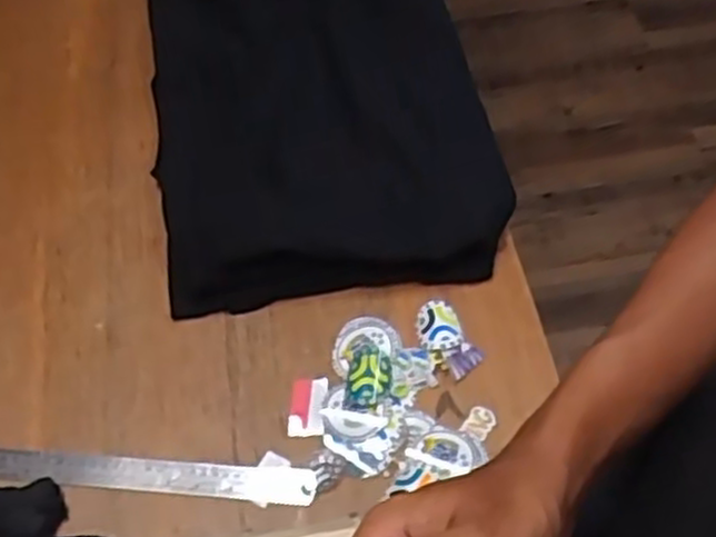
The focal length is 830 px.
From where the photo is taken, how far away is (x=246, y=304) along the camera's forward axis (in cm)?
81.6

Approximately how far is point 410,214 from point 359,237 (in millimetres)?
56

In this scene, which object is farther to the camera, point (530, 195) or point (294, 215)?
point (530, 195)

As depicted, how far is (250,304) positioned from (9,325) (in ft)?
0.78

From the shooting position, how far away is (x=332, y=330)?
2.659 ft

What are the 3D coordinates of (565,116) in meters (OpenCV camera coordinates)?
(0.493, -0.361, 1.974)

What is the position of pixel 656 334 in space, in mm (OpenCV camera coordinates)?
(151, 33, 416)

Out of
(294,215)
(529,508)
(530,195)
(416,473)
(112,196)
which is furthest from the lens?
(530,195)

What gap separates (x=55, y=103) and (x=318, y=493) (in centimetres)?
54.2

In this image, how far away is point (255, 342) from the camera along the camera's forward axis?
2.626 ft

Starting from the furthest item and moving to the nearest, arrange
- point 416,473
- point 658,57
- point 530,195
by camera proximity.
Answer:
point 658,57 → point 530,195 → point 416,473

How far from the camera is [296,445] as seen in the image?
0.75 metres

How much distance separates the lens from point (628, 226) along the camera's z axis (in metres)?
1.80

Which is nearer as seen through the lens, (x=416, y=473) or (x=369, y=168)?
(x=416, y=473)

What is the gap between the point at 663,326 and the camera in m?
0.42

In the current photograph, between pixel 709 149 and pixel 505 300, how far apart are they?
1.32 meters

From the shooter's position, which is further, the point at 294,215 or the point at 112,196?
the point at 112,196

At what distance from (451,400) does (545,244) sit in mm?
1060

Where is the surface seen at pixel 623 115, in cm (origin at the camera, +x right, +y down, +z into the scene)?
(63.3, -36.6, 197.9)

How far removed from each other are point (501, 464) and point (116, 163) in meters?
0.65

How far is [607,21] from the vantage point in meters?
2.15

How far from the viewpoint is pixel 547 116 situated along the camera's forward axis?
196.3 centimetres

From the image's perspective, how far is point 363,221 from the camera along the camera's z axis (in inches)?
31.60
